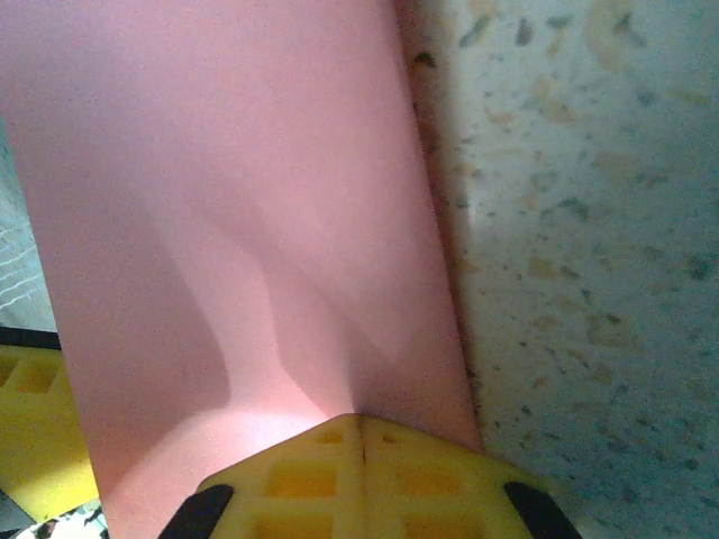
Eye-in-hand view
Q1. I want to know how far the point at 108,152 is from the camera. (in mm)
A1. about 84 millimeters

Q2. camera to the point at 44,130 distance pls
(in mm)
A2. about 88 millimeters

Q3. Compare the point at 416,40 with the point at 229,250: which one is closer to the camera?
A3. the point at 416,40

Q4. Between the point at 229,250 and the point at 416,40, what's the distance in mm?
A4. about 51 millimeters

